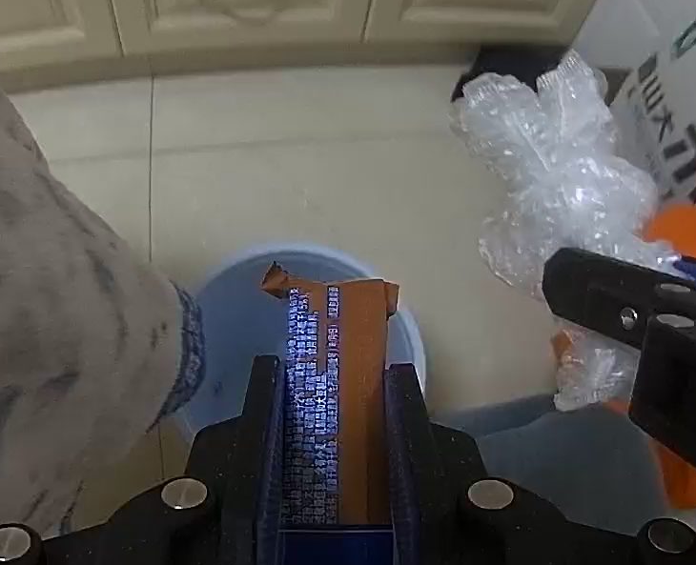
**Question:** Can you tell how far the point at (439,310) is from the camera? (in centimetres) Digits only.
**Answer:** 89.2

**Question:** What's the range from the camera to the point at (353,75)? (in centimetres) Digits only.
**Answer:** 103.4

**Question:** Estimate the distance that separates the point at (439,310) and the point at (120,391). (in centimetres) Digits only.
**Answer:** 70.7

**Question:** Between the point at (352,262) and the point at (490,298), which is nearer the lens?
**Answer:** point at (352,262)

